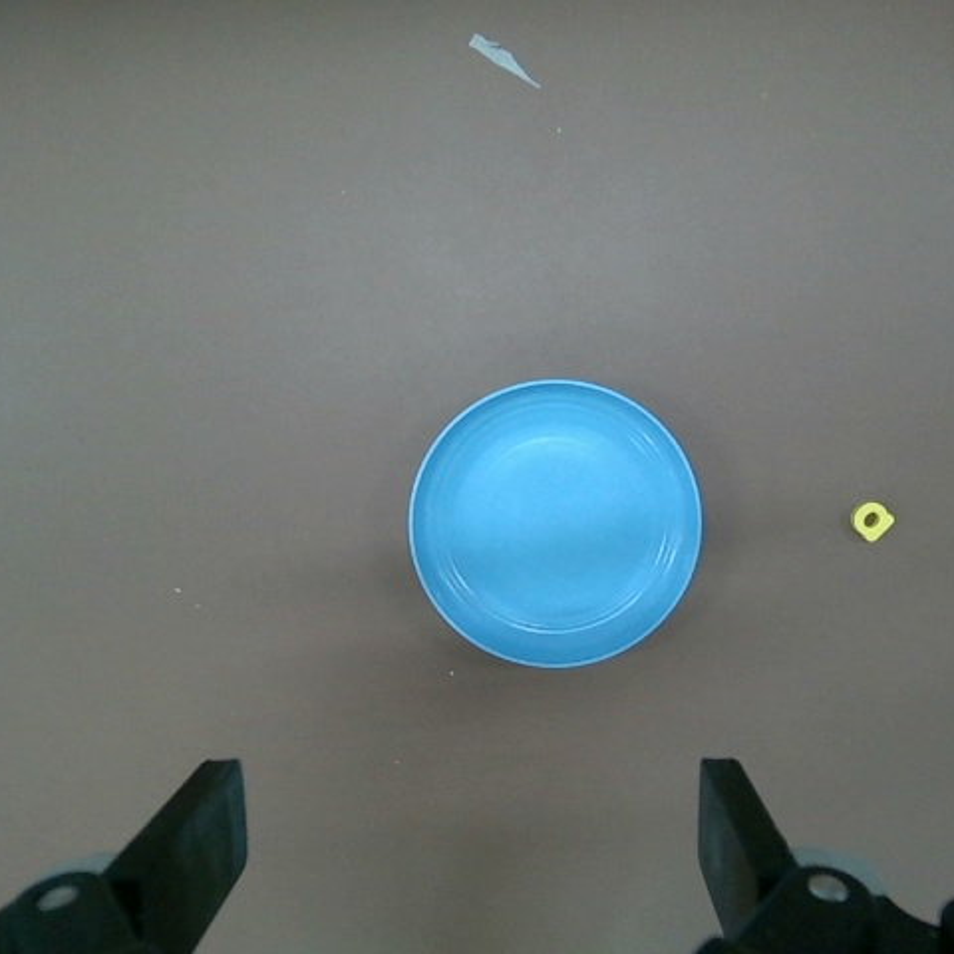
From the wrist camera view, how far is the blue plate at pixel [555, 523] from the fingertips? Measure in cm.
37.5 cm

